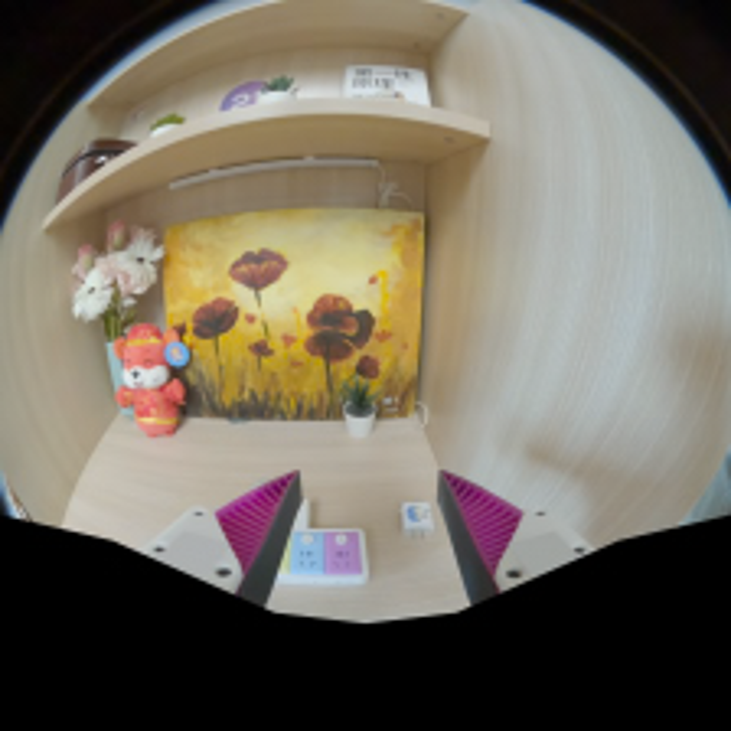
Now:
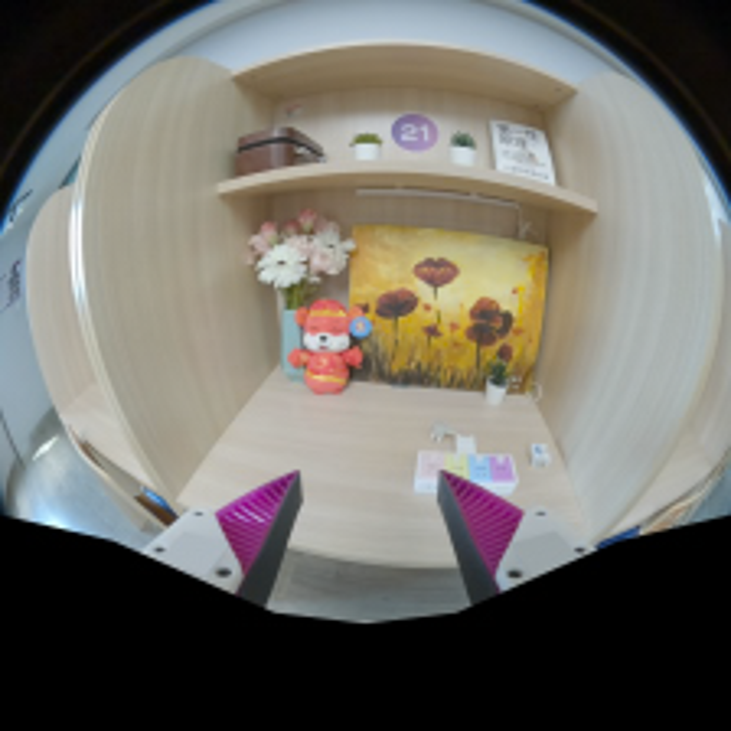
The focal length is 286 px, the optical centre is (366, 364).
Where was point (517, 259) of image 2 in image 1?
[374, 234]
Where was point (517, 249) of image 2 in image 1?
[373, 220]
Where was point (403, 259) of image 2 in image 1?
[217, 259]
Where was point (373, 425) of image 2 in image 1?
[196, 480]
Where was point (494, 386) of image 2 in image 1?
[353, 416]
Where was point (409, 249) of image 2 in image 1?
[224, 245]
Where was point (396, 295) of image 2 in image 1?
[212, 307]
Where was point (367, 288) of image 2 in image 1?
[181, 304]
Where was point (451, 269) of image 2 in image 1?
[278, 262]
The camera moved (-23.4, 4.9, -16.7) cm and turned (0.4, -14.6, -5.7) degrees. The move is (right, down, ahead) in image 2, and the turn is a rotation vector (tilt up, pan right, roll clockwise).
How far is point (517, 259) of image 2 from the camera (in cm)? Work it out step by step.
Match in image 1: (374, 234)
Lens distortion: too large to triangulate
Depth by eye ≈ 63.5 cm
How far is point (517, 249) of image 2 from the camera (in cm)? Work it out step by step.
Match in image 1: (373, 220)
Lens distortion: too large to triangulate
Depth by eye ≈ 62.7 cm
